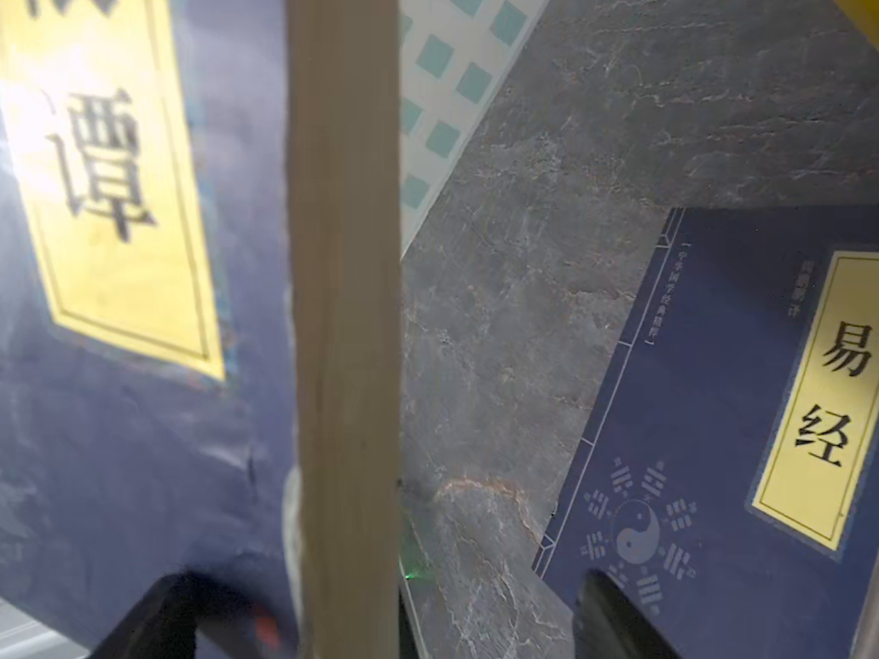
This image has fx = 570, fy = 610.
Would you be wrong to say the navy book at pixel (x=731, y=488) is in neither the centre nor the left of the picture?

no

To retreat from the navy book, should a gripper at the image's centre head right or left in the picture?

left

